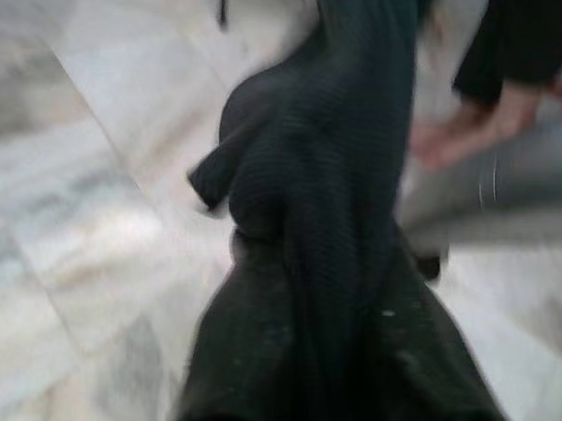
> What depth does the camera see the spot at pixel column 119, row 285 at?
The spot at pixel column 119, row 285 sits about 0.752 m away.
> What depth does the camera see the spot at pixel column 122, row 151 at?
The spot at pixel column 122, row 151 sits about 0.858 m away.
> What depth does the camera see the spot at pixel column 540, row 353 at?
The spot at pixel column 540, row 353 sits about 0.821 m away.
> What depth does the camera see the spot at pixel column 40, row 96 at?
The spot at pixel column 40, row 96 sits about 0.891 m away.
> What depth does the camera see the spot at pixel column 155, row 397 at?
The spot at pixel column 155, row 397 sits about 0.684 m away.
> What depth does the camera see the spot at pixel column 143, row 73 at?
The spot at pixel column 143, row 73 sits about 0.924 m away.
